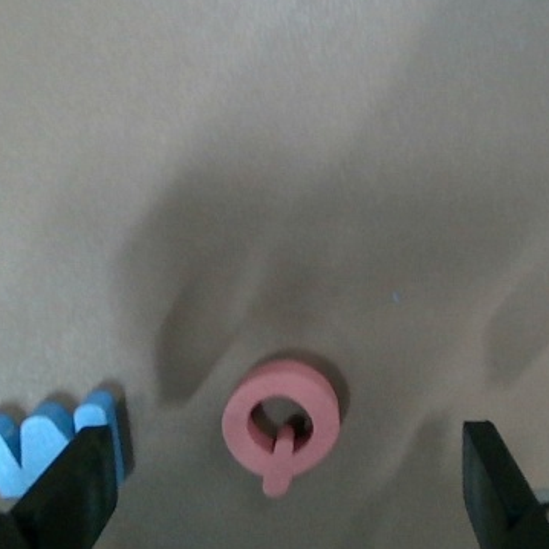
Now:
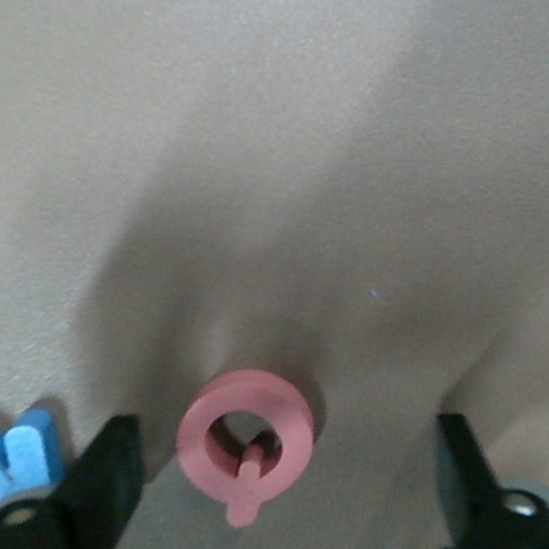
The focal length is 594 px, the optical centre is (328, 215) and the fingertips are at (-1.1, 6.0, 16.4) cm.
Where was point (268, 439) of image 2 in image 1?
[299, 420]
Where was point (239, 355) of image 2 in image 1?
[272, 347]
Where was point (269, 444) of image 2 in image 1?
[301, 424]
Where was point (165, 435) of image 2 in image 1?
[209, 416]
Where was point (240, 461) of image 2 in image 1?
[275, 439]
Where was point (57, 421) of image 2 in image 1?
[118, 401]
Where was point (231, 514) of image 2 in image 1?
[266, 486]
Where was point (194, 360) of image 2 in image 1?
[232, 349]
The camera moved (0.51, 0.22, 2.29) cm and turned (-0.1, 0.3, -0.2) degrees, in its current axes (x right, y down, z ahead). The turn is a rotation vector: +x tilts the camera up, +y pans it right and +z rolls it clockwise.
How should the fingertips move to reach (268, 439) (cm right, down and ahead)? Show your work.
Same point in image 1: (299, 420)
Lens distortion: small
Without the rotation = (299, 420) rotated by (0.1, -0.3, 0.2) degrees = (295, 419)
Shift in x = 295 - 268 = 27 px
Pixels from centre = 295 - 328 = -33 px
Depth = (focal length · move right - pixels from centre · move ahead) / shift = (594 · 0.51 - (-33) · 2.29) / 27 = (302.94 - (-75.57)) / 27 = 378.51 / 27 = 14.0 cm
Right of the camera = (x - centre x) · depth / focal length = (268 - 328) · 14.0 / 594 = -1.4 cm
Down from the camera = (y - centre y) · depth / focal length = (439 - 215) · 14.0 / 594 = 5.3 cm
Offset = (right, down, depth) - fingertips = (-1.4, 5.3, 14.0) - (-1.1, 6.0, 16.4) = (-0.3, -0.7, -2.4) cm
Between the fingers? yes
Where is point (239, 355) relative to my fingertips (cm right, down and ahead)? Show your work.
Same point in image 1: (272, 347)
Lens distortion: small
Without the rotation = (272, 347) rotated by (0.1, -0.3, 0.2) degrees = (268, 346)
Shift in x = 268 - 239 = 29 px
Pixels from centre = 268 - 328 = -60 px
Depth = (focal length · move right - pixels from centre · move ahead) / shift = (594 · 0.51 - (-60) · 2.29) / 29 = (302.94 - (-137.4)) / 29 = 440.34 / 29 = 15.2 cm
Right of the camera = (x - centre x) · depth / focal length = (239 - 328) · 15.2 / 594 = -2.3 cm
Down from the camera = (y - centre y) · depth / focal length = (355 - 215) · 15.2 / 594 = 3.6 cm
Offset = (right, down, depth) - fingertips = (-2.3, 3.6, 15.2) - (-1.1, 6.0, 16.4) = (-1.2, -2.4, -1.2) cm
Between the fingers? no
